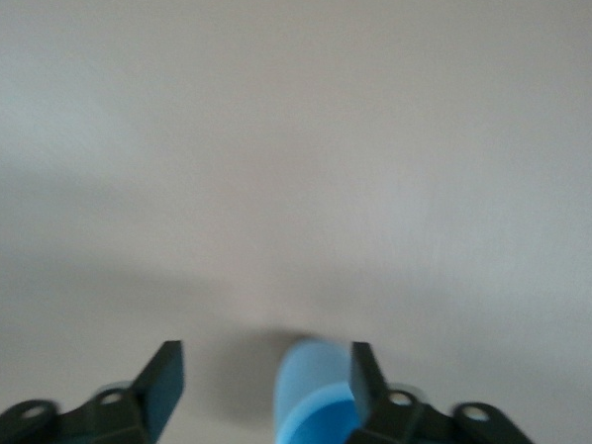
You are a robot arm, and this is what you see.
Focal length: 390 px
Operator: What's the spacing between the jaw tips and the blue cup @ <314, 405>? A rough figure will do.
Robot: The fingertips are 6 cm from the blue cup @ <314, 405>.
